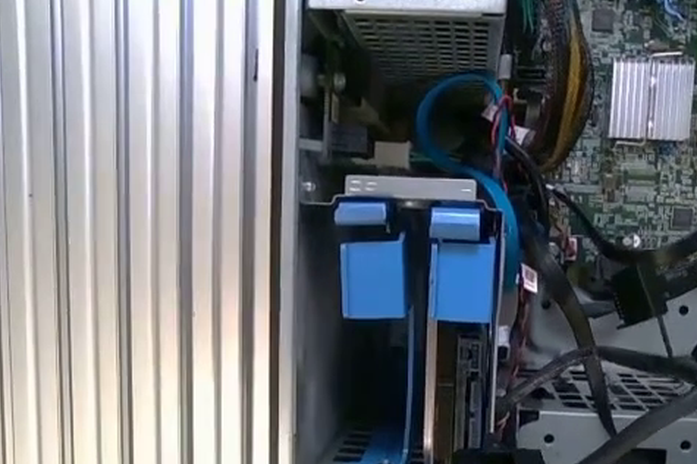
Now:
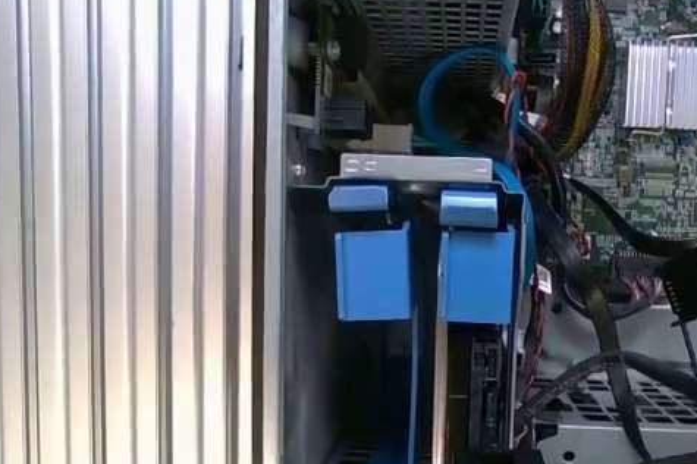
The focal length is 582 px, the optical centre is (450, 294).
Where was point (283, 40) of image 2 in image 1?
[297, 80]
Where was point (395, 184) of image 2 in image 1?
[392, 201]
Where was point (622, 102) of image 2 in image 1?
[608, 114]
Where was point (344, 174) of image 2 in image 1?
[348, 192]
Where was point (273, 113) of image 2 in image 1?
[288, 142]
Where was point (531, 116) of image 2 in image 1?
[520, 131]
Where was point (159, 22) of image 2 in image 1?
[180, 37]
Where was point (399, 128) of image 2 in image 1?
[399, 145]
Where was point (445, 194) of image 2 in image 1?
[435, 211]
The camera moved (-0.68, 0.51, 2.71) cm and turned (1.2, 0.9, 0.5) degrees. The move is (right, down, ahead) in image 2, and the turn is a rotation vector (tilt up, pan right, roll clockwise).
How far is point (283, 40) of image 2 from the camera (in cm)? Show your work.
Match in image 1: (297, 80)
Lens distortion: small
With the camera's turn undone = (297, 80) rotated by (-1.2, -0.9, -0.5) degrees = (287, 94)
Shift in y = 94 - 40 = 54 px
Pixels from centre = 94 - 294 = -200 px
Depth = (focal length · move down - pixels from centre · move ahead) / shift = (582 · 0.51 - (-200) · 2.71) / 54 = (296.82 - (-542)) / 54 = 838.82 / 54 = 15.5 cm
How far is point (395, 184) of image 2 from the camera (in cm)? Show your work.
Match in image 1: (392, 201)
Lens distortion: small
With the camera's turn undone = (392, 201) rotated by (-1.2, -0.9, -0.5) degrees = (382, 214)
Shift in y = 214 - 184 = 30 px
Pixels from centre = 214 - 294 = -80 px
Depth = (focal length · move down - pixels from centre · move ahead) / shift = (582 · 0.51 - (-80) · 2.71) / 30 = (296.82 - (-216.8)) / 30 = 513.62 / 30 = 17.1 cm
